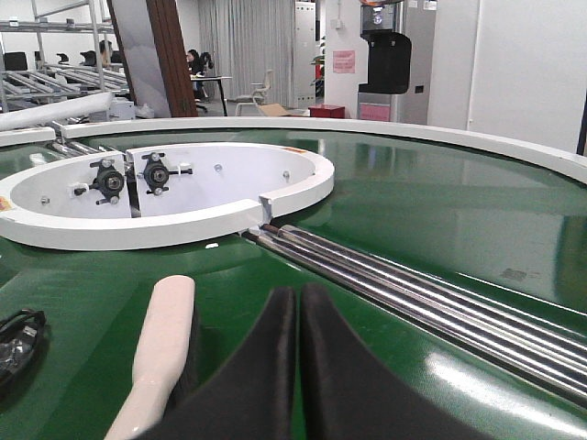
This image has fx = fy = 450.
The camera sees the surface at [160, 270] at a depth of 56 cm.
The range from the camera to the surface at [9, 151] is 130 cm.
Measured point to point, the surface at [105, 331] and the surface at [9, 151] are 109 cm apart.
From the viewpoint of this photo, the surface at [160, 27] is 192 cm away.
Along the camera's viewing axis, the surface at [198, 185] is 116 cm out.
